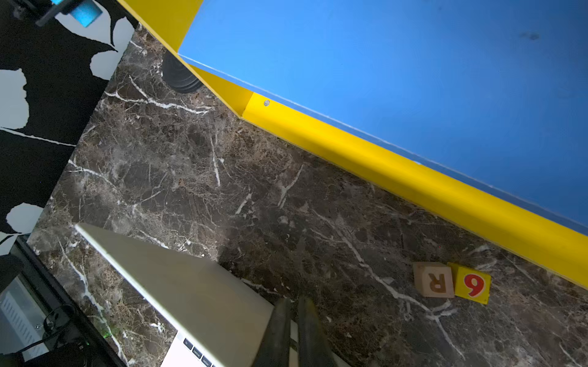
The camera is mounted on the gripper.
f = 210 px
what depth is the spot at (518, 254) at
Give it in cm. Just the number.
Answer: 22.6
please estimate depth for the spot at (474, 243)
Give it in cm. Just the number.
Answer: 24.3
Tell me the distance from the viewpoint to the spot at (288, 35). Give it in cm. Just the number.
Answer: 18.1
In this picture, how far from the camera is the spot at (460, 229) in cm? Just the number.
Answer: 24.8
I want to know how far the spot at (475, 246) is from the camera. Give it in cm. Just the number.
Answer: 24.2
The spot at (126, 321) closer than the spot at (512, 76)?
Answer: No
